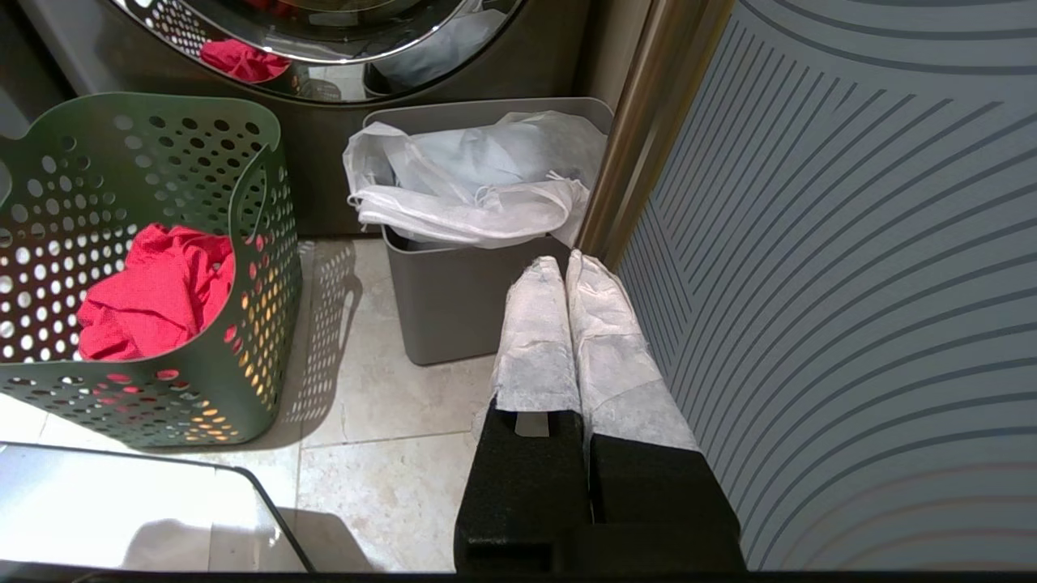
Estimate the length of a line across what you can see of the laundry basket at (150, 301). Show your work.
Physical span ≈ 44.5 cm
Endpoints: (150, 95), (150, 447)
Span in pixels = 447 - 95 = 352 px
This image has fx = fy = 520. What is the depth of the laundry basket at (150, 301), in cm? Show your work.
Depth = focal length * physical span / span in pixels = 520 * 44.5 / 352 = 65.7 cm
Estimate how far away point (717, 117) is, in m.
0.355
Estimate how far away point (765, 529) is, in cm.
32.7
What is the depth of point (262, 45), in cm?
62.6
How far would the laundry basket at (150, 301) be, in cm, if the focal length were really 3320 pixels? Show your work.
Depth = focal length * physical span / span in pixels = 3320 * 44.5 / 352 = 419.7 cm
